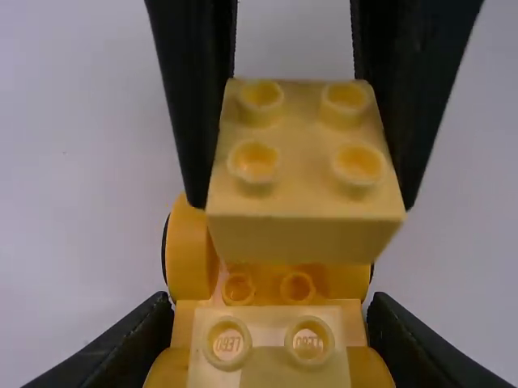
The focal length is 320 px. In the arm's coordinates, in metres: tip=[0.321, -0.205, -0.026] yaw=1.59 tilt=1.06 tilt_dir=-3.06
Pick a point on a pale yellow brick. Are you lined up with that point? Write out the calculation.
Pale yellow brick: pixel (272, 359)
Going straight down, the gripper lands at: (267, 311)
Gap right in the image ≈ 0.004 m
Gap up in the image ≈ -0.016 m
Image right, in the arm's axes = (cos(yaw), sin(yaw)) = (cos(1.59), sin(1.59)) = (-0.019, 1.000)
Image up, in the arm's axes = (-sin(yaw), cos(yaw)) = (-1.000, -0.019)
Move = gap right · image right + gap up · image up = 0.004 · (-0.019, 1.000) + (-0.016) · (-1.000, -0.019) = (0.016, 0.004) m
Goal = tip + move = (0.321, -0.205) + (0.016, 0.004) = (0.337, -0.201) m
Distance to move = √(0.016² + 0.004²) = 0.016 m
Lined up (within 0.02 m)? 0.016 < 0.02, so yes
